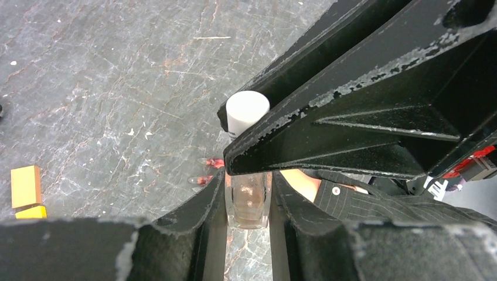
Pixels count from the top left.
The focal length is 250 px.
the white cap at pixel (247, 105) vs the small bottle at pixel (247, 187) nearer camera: the white cap
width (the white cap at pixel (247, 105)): 1.6 cm
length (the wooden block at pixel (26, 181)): 4.9 cm
